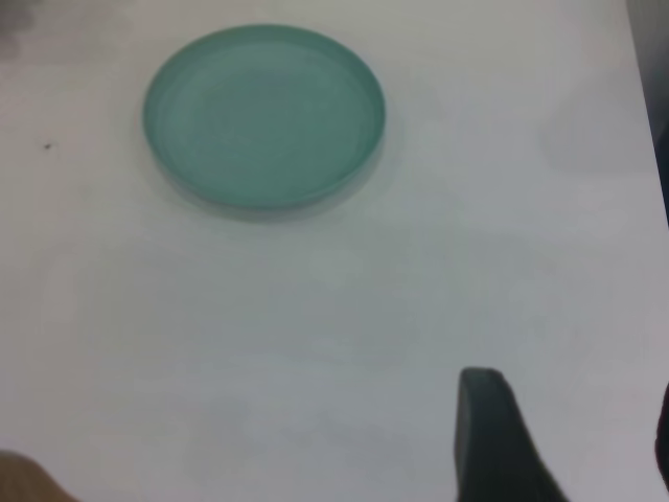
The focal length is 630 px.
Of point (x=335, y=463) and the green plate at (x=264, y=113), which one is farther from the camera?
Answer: the green plate at (x=264, y=113)
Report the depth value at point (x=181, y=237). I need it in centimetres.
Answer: about 50 cm
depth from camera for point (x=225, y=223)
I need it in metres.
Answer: about 0.51 m
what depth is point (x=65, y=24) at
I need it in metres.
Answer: about 0.61 m
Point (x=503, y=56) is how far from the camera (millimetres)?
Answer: about 619 mm
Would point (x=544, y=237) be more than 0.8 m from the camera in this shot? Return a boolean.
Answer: false
